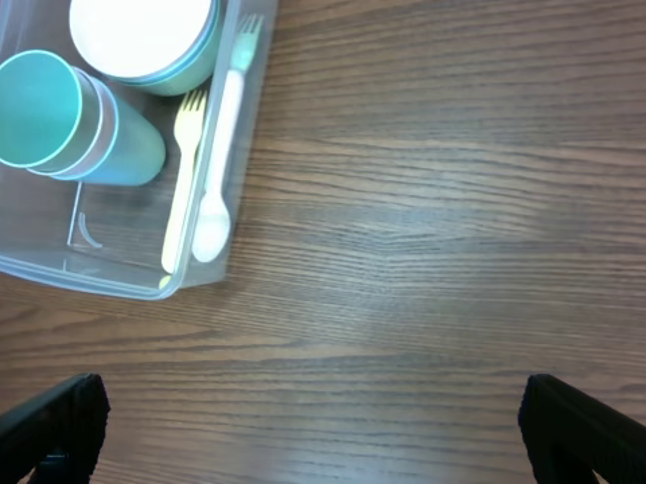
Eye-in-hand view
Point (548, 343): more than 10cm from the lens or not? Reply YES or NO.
YES
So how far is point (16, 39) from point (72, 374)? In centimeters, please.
27.8cm
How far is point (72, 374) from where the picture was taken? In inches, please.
14.9in
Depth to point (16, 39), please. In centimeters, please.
31.4cm
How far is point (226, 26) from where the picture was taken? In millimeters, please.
271mm
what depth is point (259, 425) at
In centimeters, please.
34.4cm
